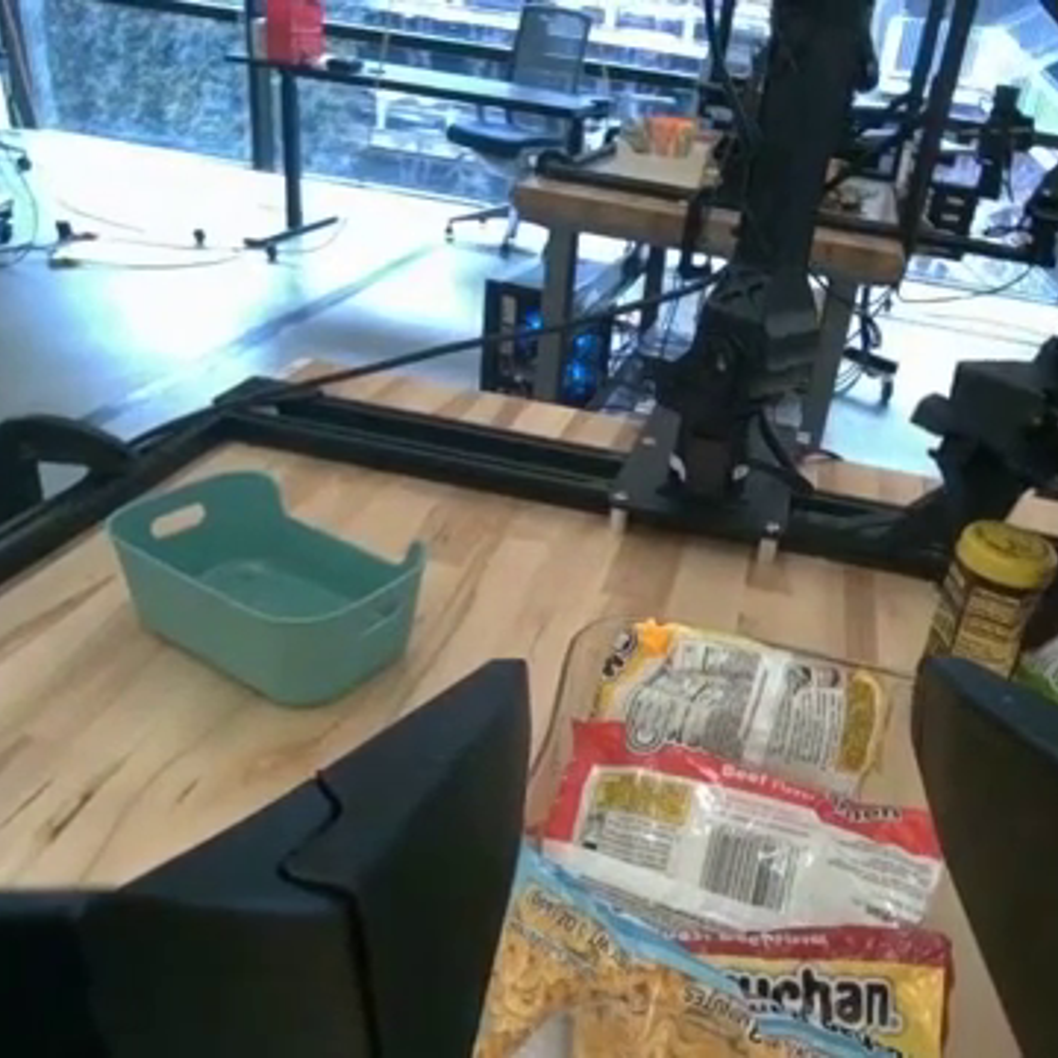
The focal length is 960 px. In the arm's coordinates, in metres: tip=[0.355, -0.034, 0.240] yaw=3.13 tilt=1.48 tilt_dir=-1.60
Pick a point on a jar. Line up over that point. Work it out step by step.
Jar: at (988, 598)
Where the gripper would land: below the picture
Gap right in the picture ≈ 0.184 m
Gap up in the picture ≈ 0.337 m
Picture right, in the arm's axes = (cos(yaw), sin(yaw)) = (cos(3.13), sin(3.13)) = (-1.000, 0.012)
Picture up, in the arm's axes = (-sin(yaw), cos(yaw)) = (-0.012, -1.000)
Move = gap right × picture right + gap up × picture up = 0.184 × (-1.000, 0.012) + 0.337 × (-0.012, -1.000) = (-0.188, -0.335) m
New position = tip + move = (0.355, -0.034) + (-0.188, -0.335) = (0.167, -0.369) m
Distance to move = √((-0.188)² + (-0.335)²) = 0.384 m
Lined up before moving (within 0.02 m)? 0.384 ≥ 0.02, so no
